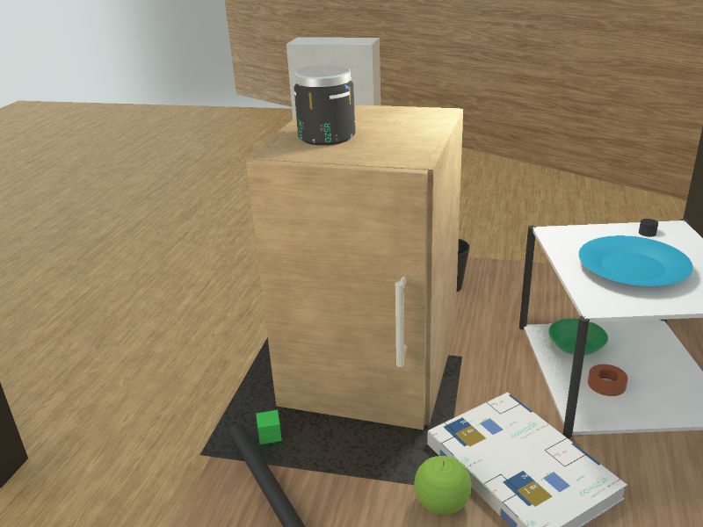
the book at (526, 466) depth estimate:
93.7 centimetres
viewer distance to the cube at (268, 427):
102.4 centimetres
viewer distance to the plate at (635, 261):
104.9 centimetres
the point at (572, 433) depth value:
101.9 centimetres
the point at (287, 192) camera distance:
91.2 centimetres
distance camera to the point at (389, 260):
91.7 centimetres
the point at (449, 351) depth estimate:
122.5 centimetres
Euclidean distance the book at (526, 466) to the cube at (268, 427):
38.1 centimetres
